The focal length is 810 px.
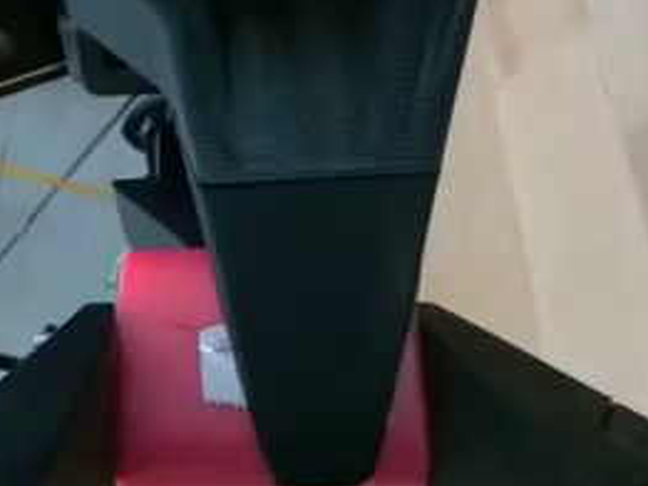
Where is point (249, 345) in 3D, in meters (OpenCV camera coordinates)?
(-0.009, 0.011, 0.091)

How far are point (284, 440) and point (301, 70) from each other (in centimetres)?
4.4

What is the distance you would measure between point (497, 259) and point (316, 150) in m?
0.236

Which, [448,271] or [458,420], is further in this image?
[448,271]

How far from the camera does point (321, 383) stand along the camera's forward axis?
0.092 m

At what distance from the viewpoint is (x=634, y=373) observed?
0.869ft

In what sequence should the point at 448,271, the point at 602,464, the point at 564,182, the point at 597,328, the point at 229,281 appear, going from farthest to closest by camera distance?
the point at 448,271 → the point at 564,182 → the point at 597,328 → the point at 229,281 → the point at 602,464

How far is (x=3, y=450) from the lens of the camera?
6.5 cm

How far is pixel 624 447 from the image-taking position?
0.236 feet

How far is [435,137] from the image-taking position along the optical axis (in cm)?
9.7

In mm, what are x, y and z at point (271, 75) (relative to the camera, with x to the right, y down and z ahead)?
(-6, -20, 98)

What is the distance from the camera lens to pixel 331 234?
0.093 m

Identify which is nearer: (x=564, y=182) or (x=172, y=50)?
(x=172, y=50)

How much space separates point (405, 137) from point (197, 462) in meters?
0.046

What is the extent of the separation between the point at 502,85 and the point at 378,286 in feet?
0.873

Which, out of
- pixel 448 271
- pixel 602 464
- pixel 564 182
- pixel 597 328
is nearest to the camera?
pixel 602 464

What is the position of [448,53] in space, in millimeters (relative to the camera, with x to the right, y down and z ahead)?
(15, -23, 102)

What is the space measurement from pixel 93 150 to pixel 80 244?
1.712 ft

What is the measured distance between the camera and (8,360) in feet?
11.527

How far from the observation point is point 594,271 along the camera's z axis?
0.285 meters

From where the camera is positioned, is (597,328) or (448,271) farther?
(448,271)

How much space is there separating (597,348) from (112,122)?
353.8 cm

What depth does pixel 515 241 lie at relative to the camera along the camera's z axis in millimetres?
316
